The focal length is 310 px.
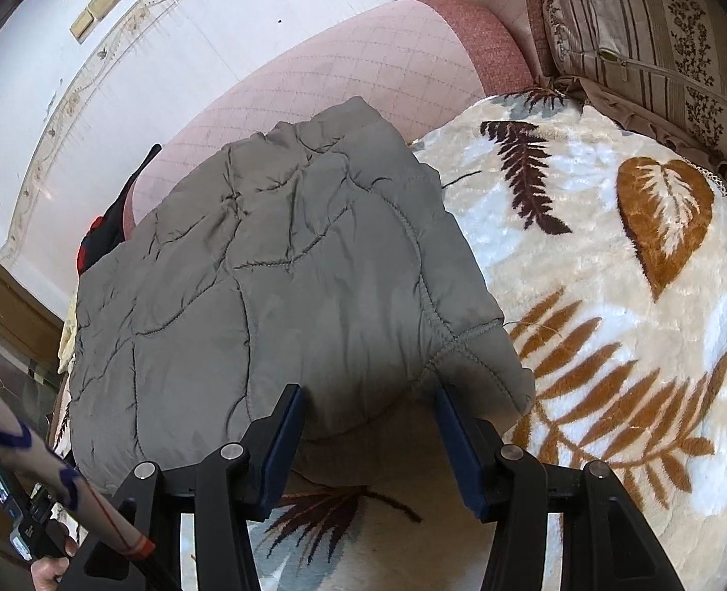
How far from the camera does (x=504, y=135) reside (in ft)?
0.90

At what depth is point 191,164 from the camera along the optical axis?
1.351ft

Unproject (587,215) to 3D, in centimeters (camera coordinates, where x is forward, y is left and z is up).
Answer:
(17.9, -16.4, 6.1)

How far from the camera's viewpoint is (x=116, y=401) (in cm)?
15.2

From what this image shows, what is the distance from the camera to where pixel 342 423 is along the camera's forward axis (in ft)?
0.39

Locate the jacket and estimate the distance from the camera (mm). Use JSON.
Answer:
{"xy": [273, 275], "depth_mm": 159}

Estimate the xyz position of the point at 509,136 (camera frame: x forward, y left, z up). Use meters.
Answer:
(0.270, -0.152, 0.170)

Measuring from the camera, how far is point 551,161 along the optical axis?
0.736ft

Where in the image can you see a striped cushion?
(653, 39)

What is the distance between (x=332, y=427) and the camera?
11.8 centimetres

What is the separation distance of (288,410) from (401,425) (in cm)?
4.7

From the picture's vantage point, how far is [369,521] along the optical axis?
0.14 m

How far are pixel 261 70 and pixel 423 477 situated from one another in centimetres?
57.1

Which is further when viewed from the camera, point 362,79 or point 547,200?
point 362,79

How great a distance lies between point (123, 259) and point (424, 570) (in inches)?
14.76

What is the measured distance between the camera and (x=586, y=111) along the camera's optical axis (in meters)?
0.24

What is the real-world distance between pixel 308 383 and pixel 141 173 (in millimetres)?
646

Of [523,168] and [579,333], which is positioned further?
[523,168]

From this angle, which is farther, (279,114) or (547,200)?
(279,114)
